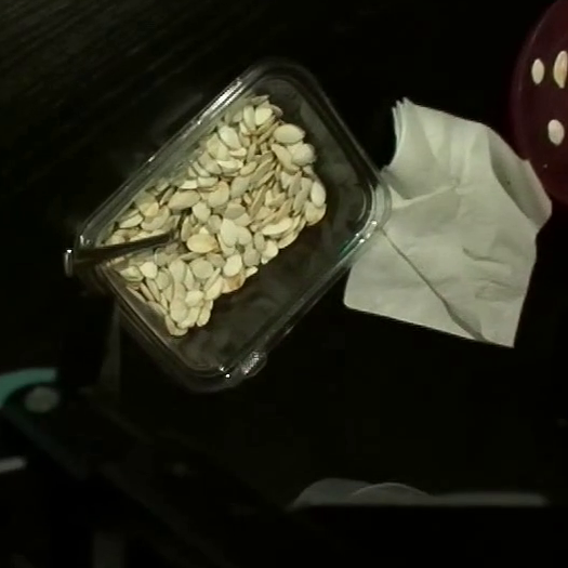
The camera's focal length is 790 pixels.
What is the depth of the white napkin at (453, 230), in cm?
59.2
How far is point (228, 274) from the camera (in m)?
0.517
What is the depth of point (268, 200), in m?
0.511
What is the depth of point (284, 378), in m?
0.568
